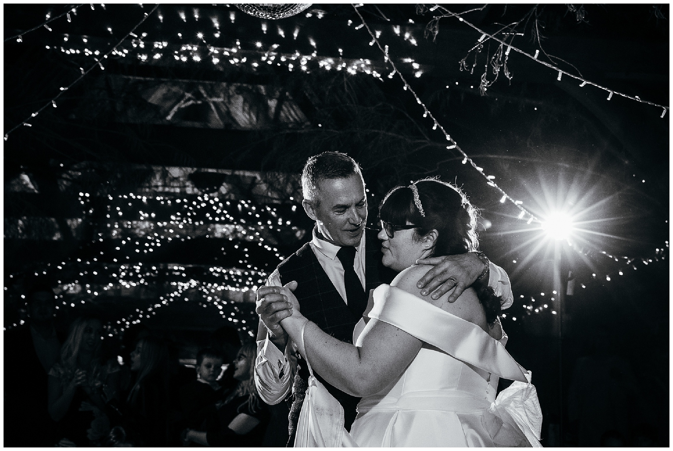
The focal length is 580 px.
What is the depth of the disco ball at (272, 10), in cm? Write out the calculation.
Opposite edges: (233, 5), (312, 4)
Physical size ≈ 31.7 cm
Size in pixels = √((312 - 233)² + (5 - 4)²) = 79 px
Depth = focal length · physical size / size in pixels = 580 · 31.7 / 79 = 232.7 cm
